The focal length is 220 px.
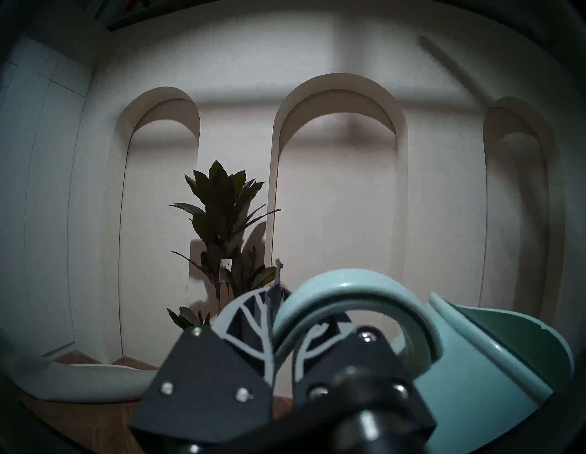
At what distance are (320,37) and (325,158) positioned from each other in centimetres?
85.4

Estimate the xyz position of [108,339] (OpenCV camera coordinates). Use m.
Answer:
(-1.564, 0.947, 1.599)

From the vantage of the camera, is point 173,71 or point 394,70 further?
point 173,71

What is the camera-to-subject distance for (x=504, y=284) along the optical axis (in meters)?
1.361

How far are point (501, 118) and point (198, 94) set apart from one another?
2308mm

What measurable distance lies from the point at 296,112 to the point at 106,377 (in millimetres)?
2213

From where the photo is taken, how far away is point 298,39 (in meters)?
1.385

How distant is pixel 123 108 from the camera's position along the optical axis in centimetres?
159.3

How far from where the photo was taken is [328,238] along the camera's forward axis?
5.044 ft

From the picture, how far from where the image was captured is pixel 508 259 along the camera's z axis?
1.362m

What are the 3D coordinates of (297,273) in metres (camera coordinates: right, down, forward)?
(0.044, 0.322, 1.559)

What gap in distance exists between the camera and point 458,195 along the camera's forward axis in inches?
48.53

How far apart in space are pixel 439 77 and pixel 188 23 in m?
2.004

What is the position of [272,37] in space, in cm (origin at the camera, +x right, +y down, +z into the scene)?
(-13.8, -137.2, 141.2)

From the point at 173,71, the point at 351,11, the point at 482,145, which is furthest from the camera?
the point at 173,71

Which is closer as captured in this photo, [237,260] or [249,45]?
[237,260]

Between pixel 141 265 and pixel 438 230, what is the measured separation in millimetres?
2154

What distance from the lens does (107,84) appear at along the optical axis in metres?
1.638

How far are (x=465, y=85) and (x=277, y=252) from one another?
1739 mm

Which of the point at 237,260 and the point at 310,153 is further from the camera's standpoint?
the point at 310,153

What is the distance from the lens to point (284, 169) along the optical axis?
1.605 meters

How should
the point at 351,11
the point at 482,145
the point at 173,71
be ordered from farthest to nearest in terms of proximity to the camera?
the point at 173,71 > the point at 351,11 > the point at 482,145

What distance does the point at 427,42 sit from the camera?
4.144 ft
